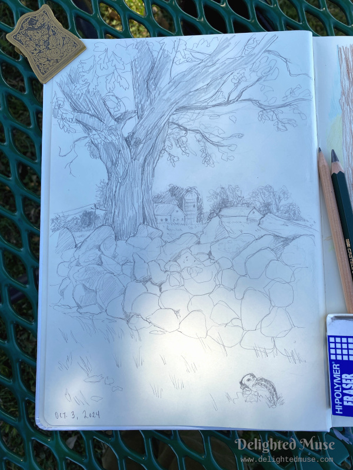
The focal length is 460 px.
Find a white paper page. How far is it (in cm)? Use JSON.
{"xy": [185, 237], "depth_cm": 24.4}
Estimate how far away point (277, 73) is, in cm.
24.9
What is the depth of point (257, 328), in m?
0.24
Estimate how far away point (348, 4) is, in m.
0.27
